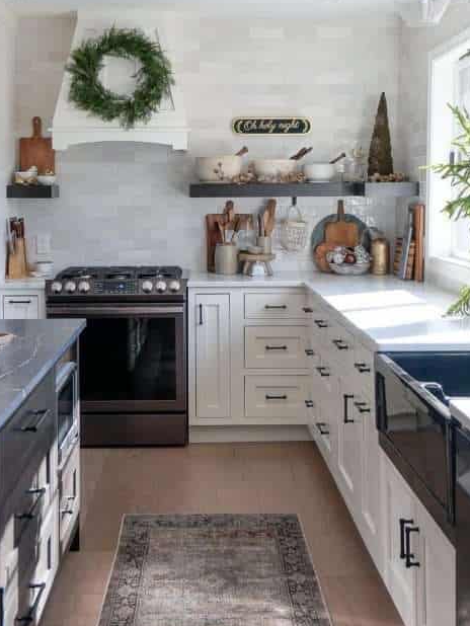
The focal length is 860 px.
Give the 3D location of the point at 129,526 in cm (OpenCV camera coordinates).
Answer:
(-46, 92, 377)

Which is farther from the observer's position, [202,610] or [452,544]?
[202,610]

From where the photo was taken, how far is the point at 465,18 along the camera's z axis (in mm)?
4099

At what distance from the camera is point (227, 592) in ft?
10.4

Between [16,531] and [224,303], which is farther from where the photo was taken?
[224,303]

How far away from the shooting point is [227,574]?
10.9ft

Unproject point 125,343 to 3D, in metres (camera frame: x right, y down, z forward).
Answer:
(-0.62, 0.17, 4.84)

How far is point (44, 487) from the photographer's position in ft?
8.71

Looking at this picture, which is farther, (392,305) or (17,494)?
(392,305)

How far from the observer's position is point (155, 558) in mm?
3441

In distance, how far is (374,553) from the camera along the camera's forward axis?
3187 mm

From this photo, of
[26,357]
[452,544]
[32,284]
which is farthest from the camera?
[32,284]

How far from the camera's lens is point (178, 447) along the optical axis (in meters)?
4.96

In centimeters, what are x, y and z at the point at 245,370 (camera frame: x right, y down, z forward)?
(6, 33, 497)

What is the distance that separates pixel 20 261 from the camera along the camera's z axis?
5.22 metres

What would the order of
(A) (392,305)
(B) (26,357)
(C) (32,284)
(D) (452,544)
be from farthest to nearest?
1. (C) (32,284)
2. (A) (392,305)
3. (B) (26,357)
4. (D) (452,544)

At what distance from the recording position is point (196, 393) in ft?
16.3

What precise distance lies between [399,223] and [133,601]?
3164 mm

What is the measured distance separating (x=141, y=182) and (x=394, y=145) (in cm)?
164

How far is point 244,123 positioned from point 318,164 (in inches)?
21.8

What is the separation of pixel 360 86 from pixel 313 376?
6.29 feet

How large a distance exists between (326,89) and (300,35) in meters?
0.38

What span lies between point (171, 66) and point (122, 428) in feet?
7.11
